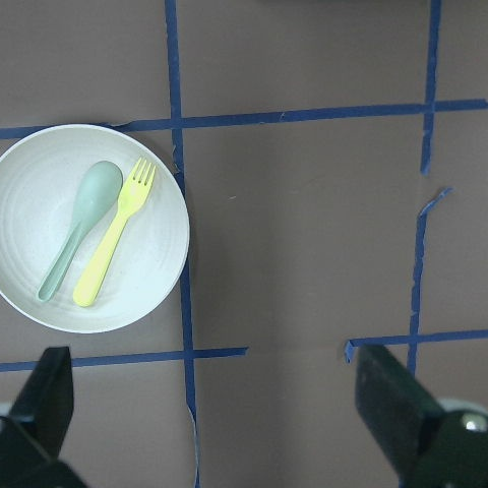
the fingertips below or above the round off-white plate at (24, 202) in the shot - Below.
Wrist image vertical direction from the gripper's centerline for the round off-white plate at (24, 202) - Up.
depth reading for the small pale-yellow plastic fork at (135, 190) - 452 mm.
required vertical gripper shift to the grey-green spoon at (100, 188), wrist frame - 28 mm up.
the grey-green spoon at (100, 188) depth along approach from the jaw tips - 298 mm.
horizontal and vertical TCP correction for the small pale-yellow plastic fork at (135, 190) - 60 mm to the left, 26 mm up.
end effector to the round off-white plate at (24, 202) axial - 305 mm.
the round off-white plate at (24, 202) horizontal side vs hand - Left.
